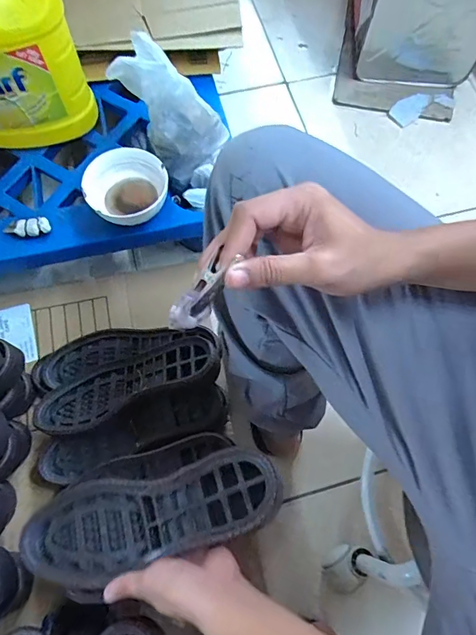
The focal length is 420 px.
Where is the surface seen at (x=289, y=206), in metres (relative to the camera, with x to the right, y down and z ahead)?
(0.031, -0.067, 0.257)

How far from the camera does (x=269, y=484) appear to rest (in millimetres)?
388

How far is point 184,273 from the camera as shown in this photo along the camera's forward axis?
73.6cm

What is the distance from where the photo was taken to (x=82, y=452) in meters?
0.609

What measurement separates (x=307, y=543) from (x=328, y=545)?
29mm

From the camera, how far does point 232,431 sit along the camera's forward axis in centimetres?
65.0

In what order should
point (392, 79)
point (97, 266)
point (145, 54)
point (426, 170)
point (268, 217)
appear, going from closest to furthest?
point (268, 217) → point (145, 54) → point (97, 266) → point (426, 170) → point (392, 79)

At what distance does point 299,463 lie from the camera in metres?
0.644

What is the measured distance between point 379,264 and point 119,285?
1.778 ft

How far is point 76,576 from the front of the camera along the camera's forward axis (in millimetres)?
411

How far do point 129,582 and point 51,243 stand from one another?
1.476ft

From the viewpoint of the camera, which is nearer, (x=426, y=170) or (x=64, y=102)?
(x=64, y=102)

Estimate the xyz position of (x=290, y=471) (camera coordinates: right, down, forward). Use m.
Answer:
(0.079, 0.232, 0.640)

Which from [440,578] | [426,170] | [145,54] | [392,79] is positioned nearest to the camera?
[440,578]

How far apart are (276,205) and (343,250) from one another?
0.159 ft

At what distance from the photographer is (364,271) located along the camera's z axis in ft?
0.852

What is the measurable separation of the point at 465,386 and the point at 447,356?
0.024m

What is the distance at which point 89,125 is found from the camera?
2.204ft

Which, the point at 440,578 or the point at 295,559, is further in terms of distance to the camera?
the point at 295,559

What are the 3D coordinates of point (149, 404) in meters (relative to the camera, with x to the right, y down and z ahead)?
(-0.127, 0.124, 0.610)

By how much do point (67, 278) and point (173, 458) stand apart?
1.270 feet

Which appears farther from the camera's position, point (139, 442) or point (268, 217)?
point (139, 442)

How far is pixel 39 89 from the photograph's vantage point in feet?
1.897
